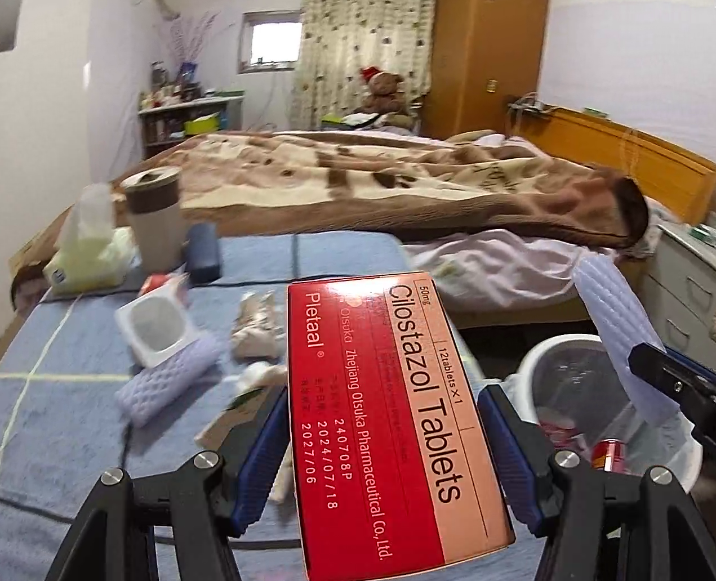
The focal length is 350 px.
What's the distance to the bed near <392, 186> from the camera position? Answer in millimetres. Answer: 971 millimetres
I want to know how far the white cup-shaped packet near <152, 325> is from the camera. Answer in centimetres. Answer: 26.6 centimetres
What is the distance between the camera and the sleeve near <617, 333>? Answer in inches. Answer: 6.0 inches
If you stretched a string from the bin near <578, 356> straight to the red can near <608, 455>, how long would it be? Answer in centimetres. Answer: 13.2 centimetres
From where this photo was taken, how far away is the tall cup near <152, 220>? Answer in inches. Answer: 15.5 inches
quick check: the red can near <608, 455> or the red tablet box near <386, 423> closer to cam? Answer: the red tablet box
